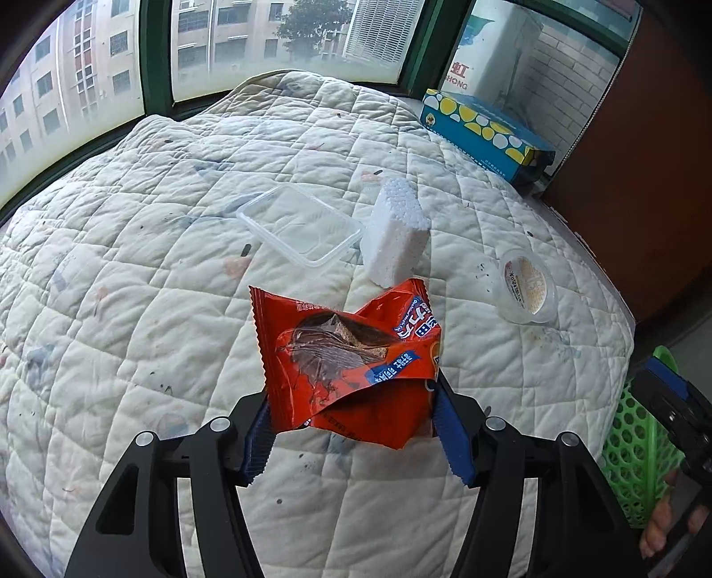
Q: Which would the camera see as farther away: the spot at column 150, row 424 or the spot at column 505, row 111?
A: the spot at column 505, row 111
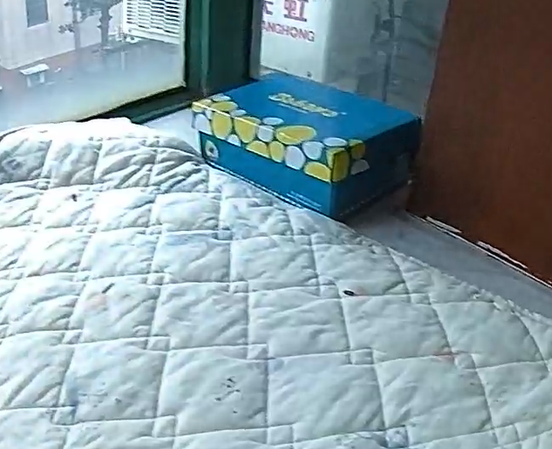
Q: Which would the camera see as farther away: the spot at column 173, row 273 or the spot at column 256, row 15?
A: the spot at column 256, row 15
